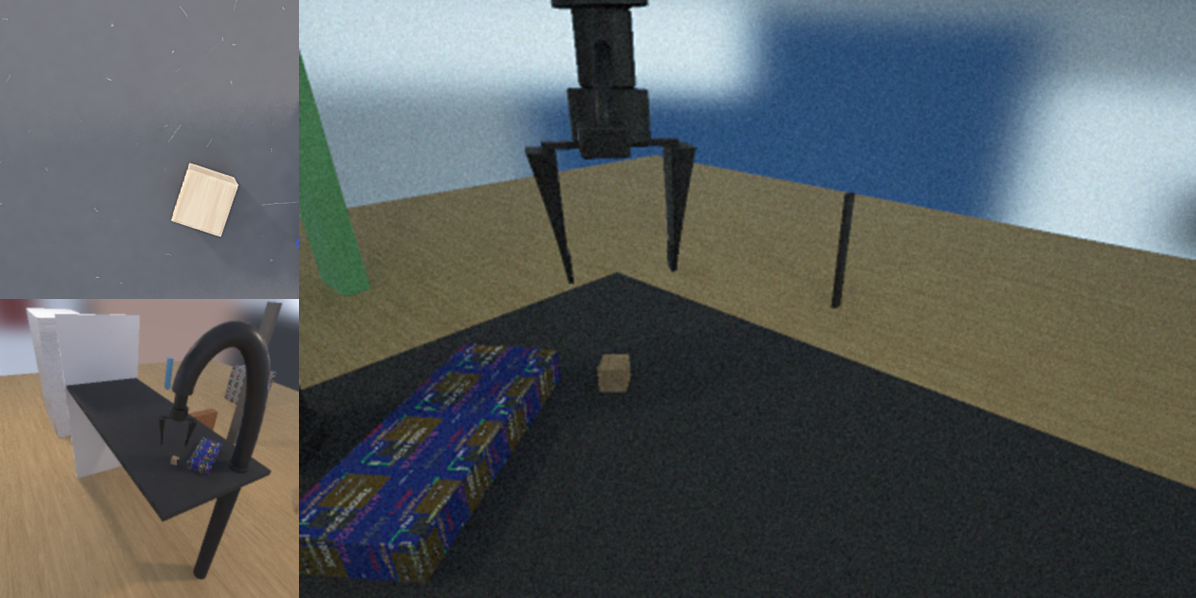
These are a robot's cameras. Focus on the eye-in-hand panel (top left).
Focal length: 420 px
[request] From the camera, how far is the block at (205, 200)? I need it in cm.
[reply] 21.1 cm
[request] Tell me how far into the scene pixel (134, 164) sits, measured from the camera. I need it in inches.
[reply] 9.6 in
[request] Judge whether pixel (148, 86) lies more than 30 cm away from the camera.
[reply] Nope
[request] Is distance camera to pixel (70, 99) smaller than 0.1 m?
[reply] Nope
